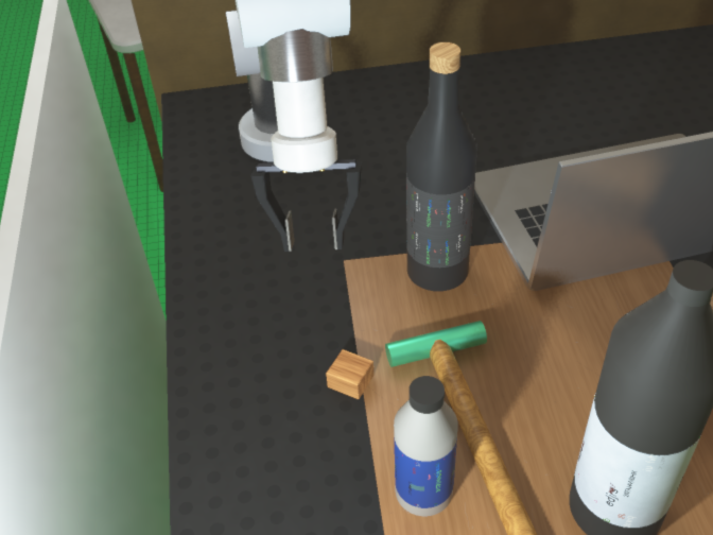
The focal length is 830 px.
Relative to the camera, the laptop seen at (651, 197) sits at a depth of 0.892 m.
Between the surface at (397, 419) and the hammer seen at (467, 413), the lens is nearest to the surface at (397, 419).
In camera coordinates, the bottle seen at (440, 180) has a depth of 0.870 m.
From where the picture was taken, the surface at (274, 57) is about 0.706 m away.
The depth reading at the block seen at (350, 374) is 0.873 m.
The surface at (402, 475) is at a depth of 0.747 m.
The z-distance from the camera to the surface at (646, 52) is 1.354 m.
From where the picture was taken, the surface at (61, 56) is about 1.121 m away.
